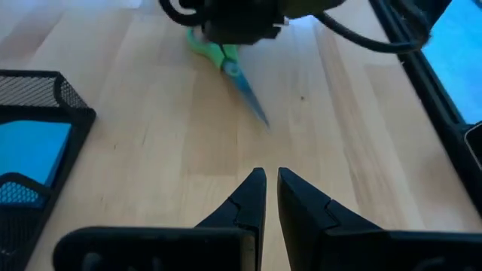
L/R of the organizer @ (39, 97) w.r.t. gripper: left
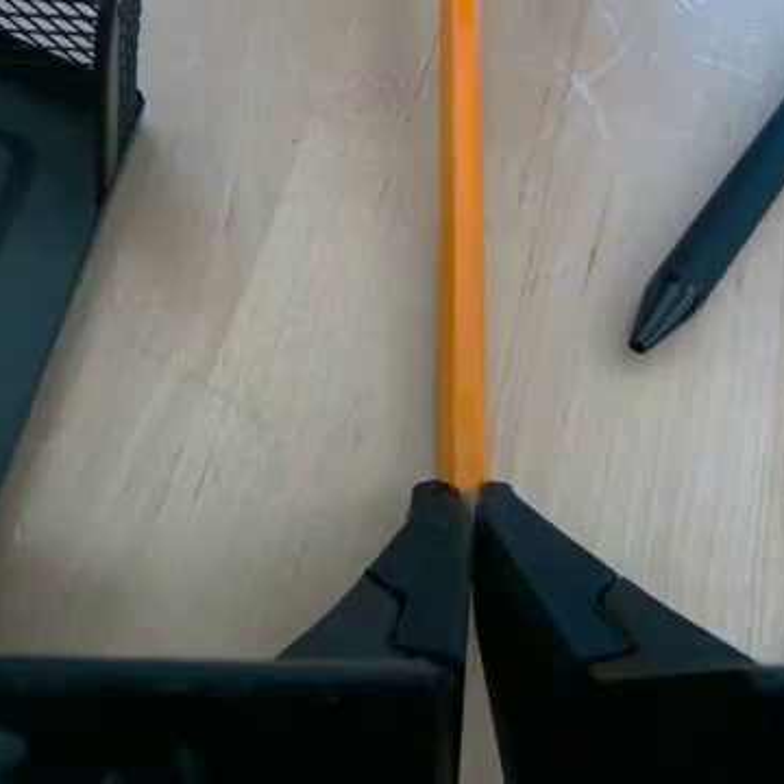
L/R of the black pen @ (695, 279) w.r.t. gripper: right
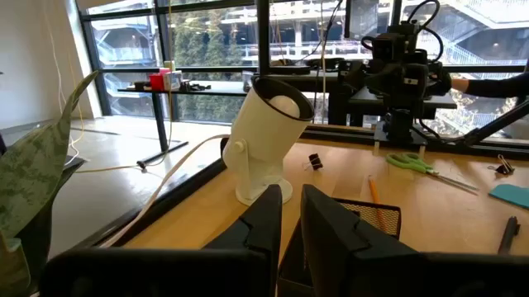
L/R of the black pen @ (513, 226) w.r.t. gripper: right
